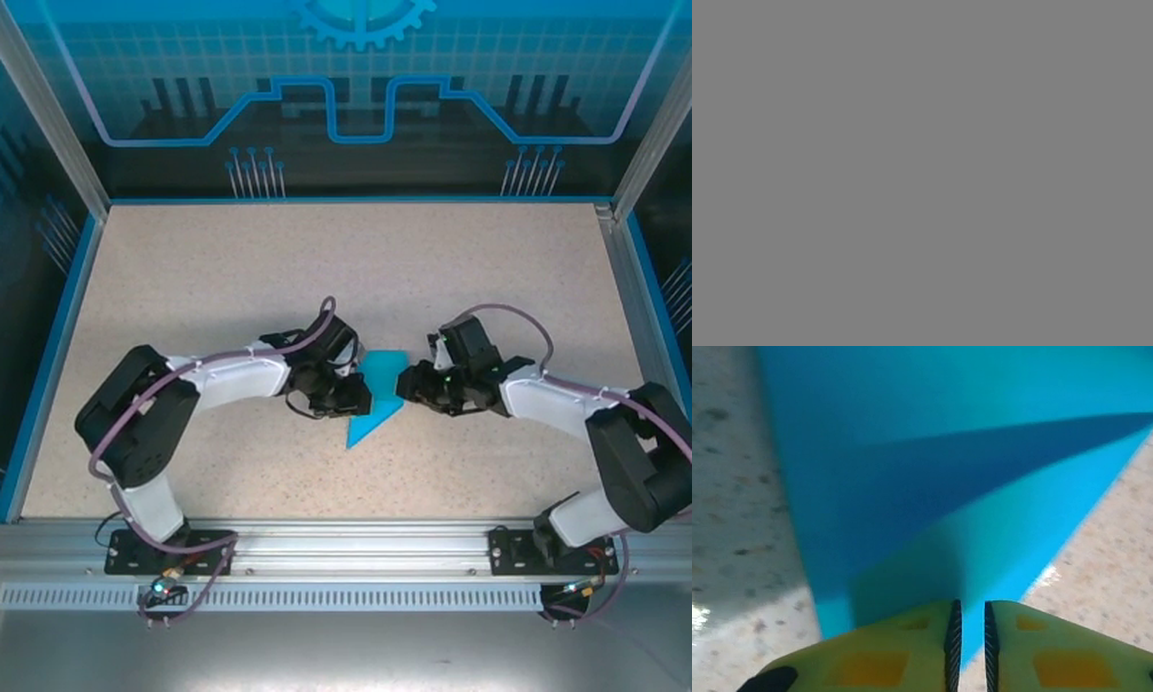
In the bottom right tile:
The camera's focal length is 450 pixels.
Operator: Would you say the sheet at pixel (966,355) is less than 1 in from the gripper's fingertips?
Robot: no
